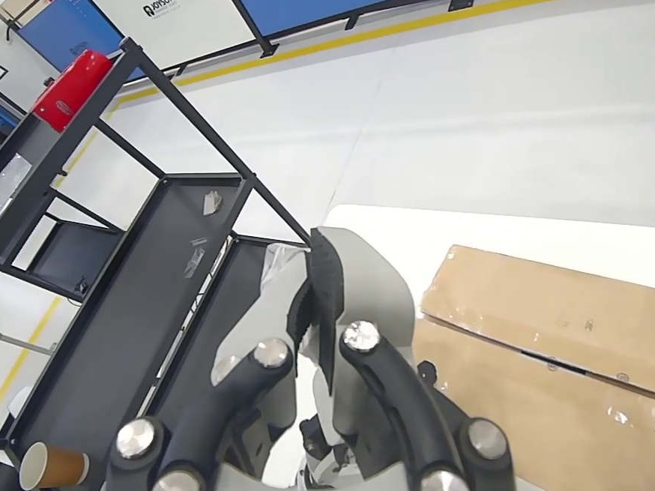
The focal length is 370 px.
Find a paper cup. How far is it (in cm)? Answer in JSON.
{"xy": [47, 465], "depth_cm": 62.1}
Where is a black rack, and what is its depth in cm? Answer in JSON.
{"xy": [174, 284], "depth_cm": 79.7}
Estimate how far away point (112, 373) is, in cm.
75.6
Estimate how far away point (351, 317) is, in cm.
8.4
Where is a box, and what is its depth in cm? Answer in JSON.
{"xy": [576, 360], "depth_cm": 37.2}
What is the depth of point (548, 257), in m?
0.598
